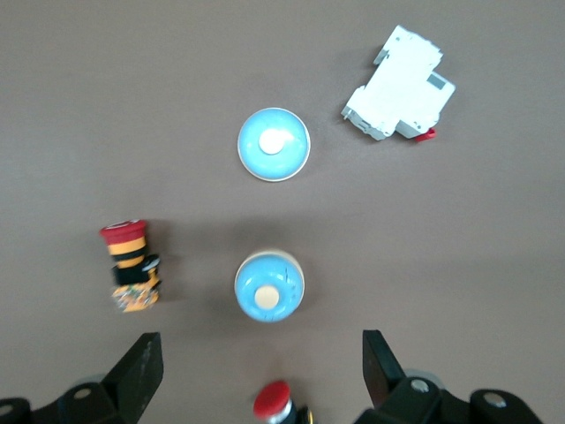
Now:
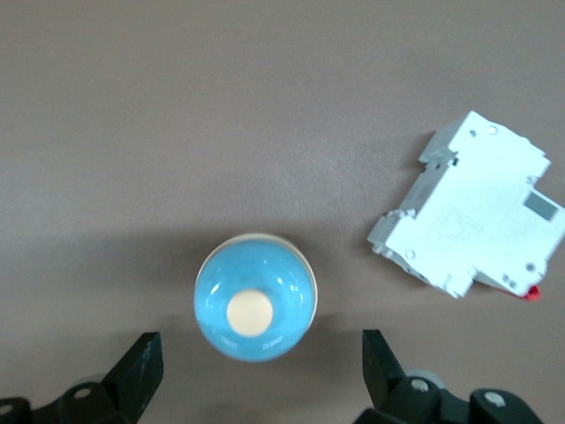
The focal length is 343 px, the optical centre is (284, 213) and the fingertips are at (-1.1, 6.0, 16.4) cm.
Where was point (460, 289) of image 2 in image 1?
[389, 131]
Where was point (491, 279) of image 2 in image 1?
[406, 124]
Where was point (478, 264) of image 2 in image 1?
[399, 115]
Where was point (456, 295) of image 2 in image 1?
[387, 134]
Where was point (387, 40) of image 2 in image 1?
out of view
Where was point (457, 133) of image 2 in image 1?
[389, 39]
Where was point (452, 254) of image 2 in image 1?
[384, 110]
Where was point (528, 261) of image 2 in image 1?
[428, 113]
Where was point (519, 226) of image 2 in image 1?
[424, 93]
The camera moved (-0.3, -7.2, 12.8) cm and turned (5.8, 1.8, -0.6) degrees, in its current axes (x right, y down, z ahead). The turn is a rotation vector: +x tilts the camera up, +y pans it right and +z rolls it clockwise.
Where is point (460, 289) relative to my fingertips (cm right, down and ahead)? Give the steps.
Match in image 1: (389, 131)
Lens distortion: small
Without the rotation = (389, 131) rotated by (-5.8, -1.8, 0.6) degrees = (376, 169)
Parallax in y = 169 - 289 = -120 px
Pixels from centre = 169 - 213 = -44 px
Depth = (focal length × move down - pixels from centre × move ahead) / parallax = (343 × (-7.2) - (-44) × 12.8) / (-120) = (-2469.6 - (-563.2)) / (-120) = -1906.4 / (-120) = 15.9 cm
Right of the camera = (x - centre x) × depth / focal length = (460 - 284) × 15.9 / 343 = 8.2 cm
Down from the camera = (y - centre y) × depth / focal length = (289 - 213) × 15.9 / 343 = 3.5 cm
Offset = (right, down, depth) - fingertips = (8.2, 3.5, 15.9) - (-1.1, 6.0, 16.4) = (9.3, -2.5, -0.5) cm
Between the fingers? no
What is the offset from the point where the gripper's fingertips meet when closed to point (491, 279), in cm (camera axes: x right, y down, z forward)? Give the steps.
Match in image 1: (406, 124)
Lens distortion: small
Without the rotation = (406, 124) rotated by (-5.8, -1.8, 0.6) degrees = (392, 162)
Parallax in y = 162 - 279 = -117 px
Pixels from centre = 162 - 213 = -51 px
Depth = (focal length × move down - pixels from centre × move ahead) / parallax = (343 × (-7.2) - (-51) × 12.8) / (-117) = (-2469.6 - (-652.8)) / (-117) = -1816.8 / (-117) = 15.5 cm
Right of the camera = (x - centre x) × depth / focal length = (491 - 284) × 15.5 / 343 = 9.4 cm
Down from the camera = (y - centre y) × depth / focal length = (279 - 213) × 15.5 / 343 = 3.0 cm
Offset = (right, down, depth) - fingertips = (9.4, 3.0, 15.5) - (-1.1, 6.0, 16.4) = (10.5, -3.0, -0.9) cm
Between the fingers? no
